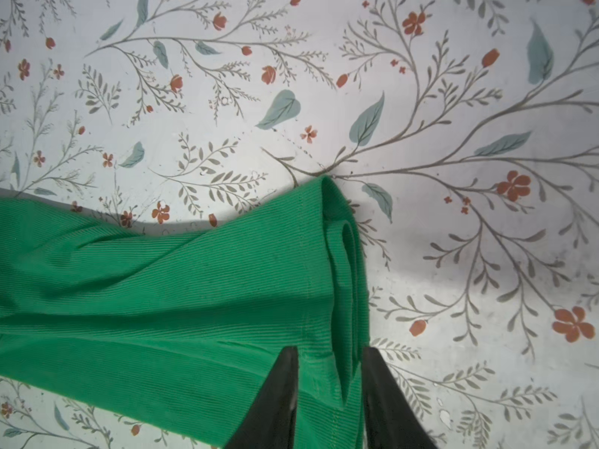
Checking: how far is the ribbed green cloth at (149,326) from my camera right now?
Answer: Approximately 18.1 centimetres.
Which side of the fingers is the ribbed green cloth at (149,326) on, and how far over?
Answer: 12.9 centimetres left.
